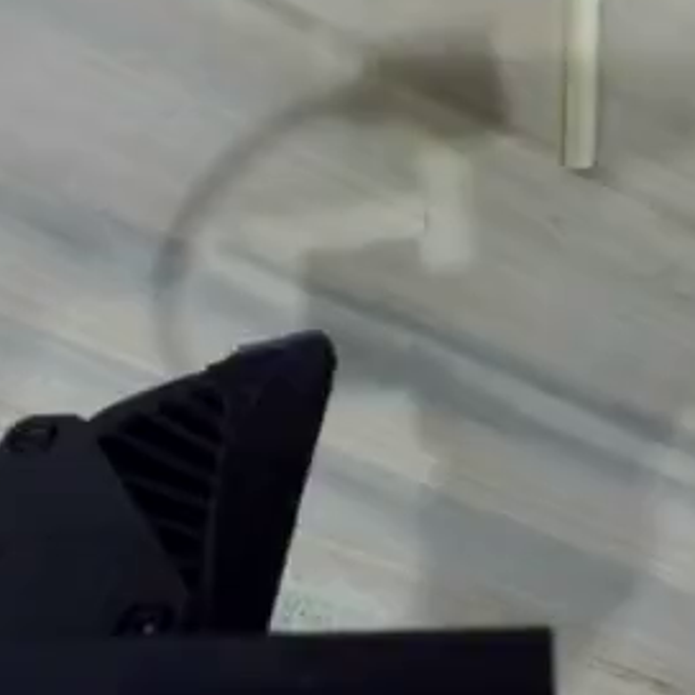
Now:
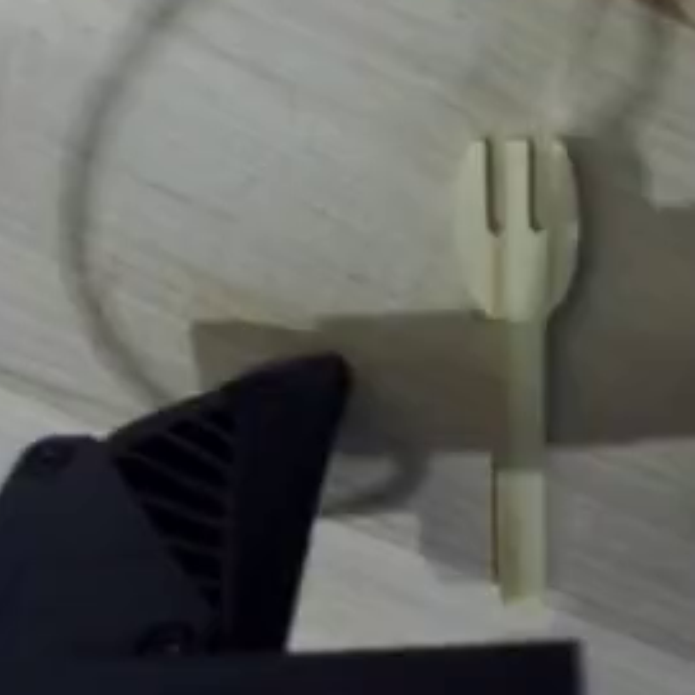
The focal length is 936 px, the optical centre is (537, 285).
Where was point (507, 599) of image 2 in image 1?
[572, 166]
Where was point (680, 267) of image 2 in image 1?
out of view
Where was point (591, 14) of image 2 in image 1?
out of view
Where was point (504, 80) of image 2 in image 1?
out of view
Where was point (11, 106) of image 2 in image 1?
out of view
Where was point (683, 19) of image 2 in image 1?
out of view
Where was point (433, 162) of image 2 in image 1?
out of view
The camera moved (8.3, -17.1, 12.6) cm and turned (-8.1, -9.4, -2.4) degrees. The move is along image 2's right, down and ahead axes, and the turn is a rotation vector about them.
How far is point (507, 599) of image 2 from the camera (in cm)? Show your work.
In image 1: (572, 166)
Lens distortion: small
Without the rotation = (572, 166) rotated by (8.1, 9.4, 2.4) degrees = (740, 29)
Shift in y = 29 − 599 = -570 px
Pixels from centre = 29 − 285 = -256 px
Depth = (focal length × move down − pixels from centre × move ahead) ÷ shift = (936 × (-17.1) − (-256) × 12.6) ÷ (-570) = (-16005.6 − (-3225.6)) ÷ (-570) = -12780 ÷ (-570) = 22.4 cm
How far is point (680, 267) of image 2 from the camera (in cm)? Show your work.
In image 1: out of view, so can't triangulate
Estimated depth ≈ 19.8 cm
